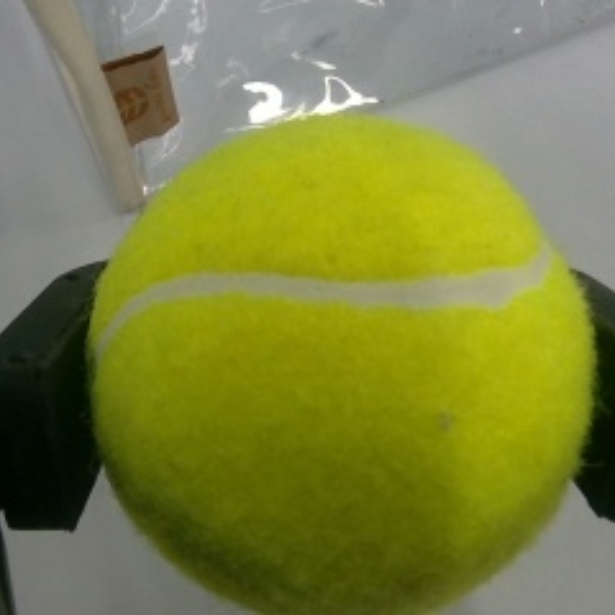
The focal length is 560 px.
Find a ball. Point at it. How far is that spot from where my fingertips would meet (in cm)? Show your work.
Where the fingertips would meet: pixel (319, 339), depth ~ 11.2 cm
Ball: pixel (336, 357), depth ~ 5.9 cm
Forward = object depth - fingertip depth = 5.9 - 11.2 = -5.3 cm
Right of the fingertips ~ -0.2 cm
Down from the fingertips ~ -0.1 cm
Total distance = sqrt(forward**2 + right**2 + down**2) = sqrt((-5.3)**2 + (-0.2)**2 + (-0.1)**2) = 5.3 cm
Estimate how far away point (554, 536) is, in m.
0.153
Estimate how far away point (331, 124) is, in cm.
7.3
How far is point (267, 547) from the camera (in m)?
0.060
